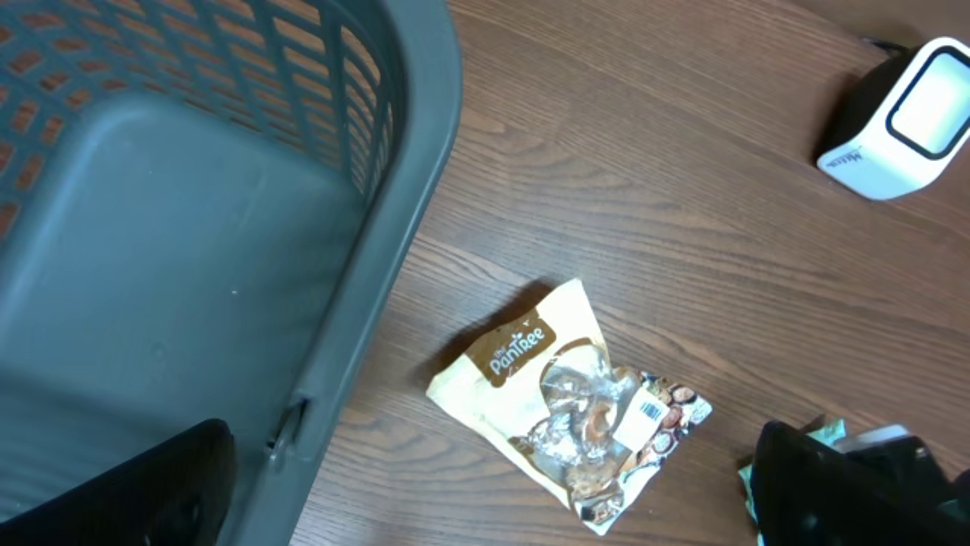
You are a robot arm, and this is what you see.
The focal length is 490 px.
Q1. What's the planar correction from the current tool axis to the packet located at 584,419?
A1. 3in right / 9in down

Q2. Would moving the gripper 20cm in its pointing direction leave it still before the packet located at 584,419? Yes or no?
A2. yes

